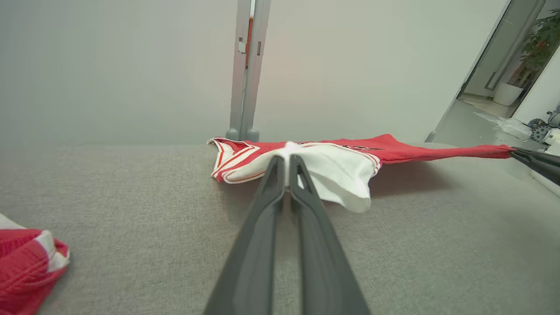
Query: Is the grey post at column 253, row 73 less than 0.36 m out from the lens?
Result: Nope.
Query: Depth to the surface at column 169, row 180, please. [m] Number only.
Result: 0.254
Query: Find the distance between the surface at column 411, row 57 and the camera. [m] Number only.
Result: 0.761
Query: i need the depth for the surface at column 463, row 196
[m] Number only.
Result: 0.345
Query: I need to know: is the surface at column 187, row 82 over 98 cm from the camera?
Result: Nope.
